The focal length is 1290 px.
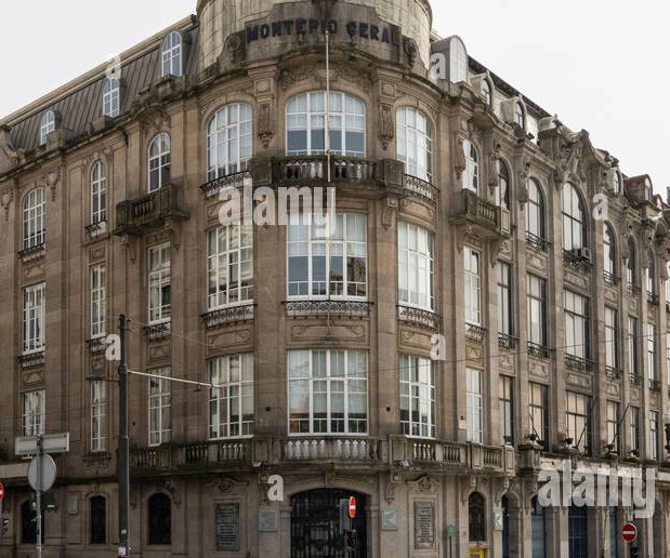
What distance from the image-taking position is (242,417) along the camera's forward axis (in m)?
44.2

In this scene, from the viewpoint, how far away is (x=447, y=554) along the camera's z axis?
4551 cm

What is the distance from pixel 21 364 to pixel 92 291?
6278 mm

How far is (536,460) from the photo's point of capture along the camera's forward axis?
52.4m

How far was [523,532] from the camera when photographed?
51.3 meters

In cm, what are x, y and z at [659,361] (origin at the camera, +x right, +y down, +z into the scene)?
(1694, 431, 6853)

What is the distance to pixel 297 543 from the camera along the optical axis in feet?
141

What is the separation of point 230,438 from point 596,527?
2151 cm

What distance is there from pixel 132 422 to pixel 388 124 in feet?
49.9

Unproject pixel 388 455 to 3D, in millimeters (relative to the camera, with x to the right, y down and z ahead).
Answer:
(1744, 5849, 43036)

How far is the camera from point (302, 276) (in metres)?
44.0

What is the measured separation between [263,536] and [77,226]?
17461mm

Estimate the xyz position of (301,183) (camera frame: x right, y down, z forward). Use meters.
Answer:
(-1.14, -3.24, 43.73)

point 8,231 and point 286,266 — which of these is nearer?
point 286,266

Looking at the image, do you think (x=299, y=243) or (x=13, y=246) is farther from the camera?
(x=13, y=246)

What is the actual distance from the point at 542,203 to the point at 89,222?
64.5ft

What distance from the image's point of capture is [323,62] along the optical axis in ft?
145

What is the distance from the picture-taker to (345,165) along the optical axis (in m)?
44.2

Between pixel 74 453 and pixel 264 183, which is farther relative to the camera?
pixel 74 453

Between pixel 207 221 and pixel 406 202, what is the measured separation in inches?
281

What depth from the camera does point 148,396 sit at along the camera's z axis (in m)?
48.9
